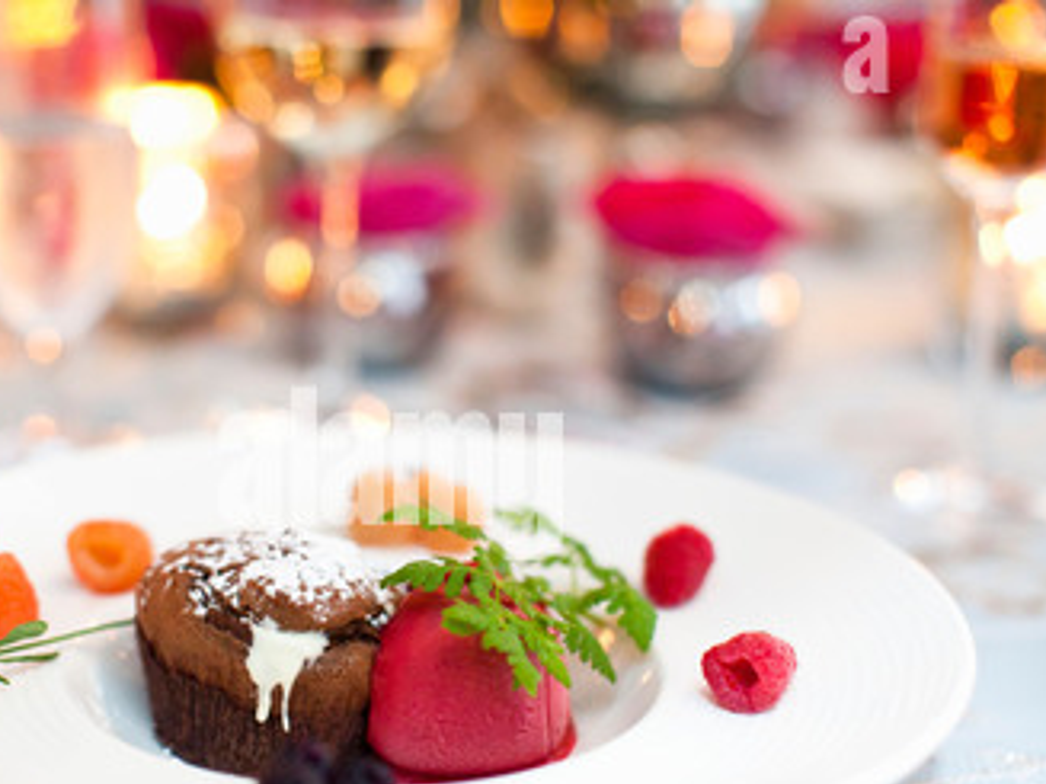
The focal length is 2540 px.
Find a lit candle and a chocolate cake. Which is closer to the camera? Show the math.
Lit candle: pixel (183, 196), depth ≈ 102.7 cm
Chocolate cake: pixel (260, 644), depth ≈ 58.3 cm
Comparison: 58.3 < 102.7
Answer: chocolate cake
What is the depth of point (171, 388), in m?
0.976
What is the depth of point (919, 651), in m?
0.587
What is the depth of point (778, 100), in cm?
134.2
